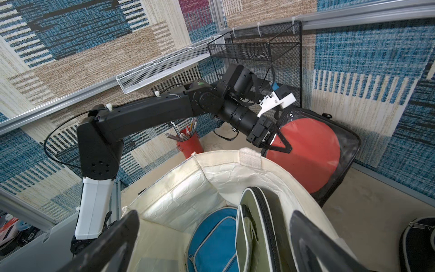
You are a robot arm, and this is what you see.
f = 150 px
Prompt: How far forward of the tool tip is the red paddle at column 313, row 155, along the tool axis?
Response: 23.0 centimeters along the approach axis.

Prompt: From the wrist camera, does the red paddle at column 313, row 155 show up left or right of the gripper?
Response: That's right.

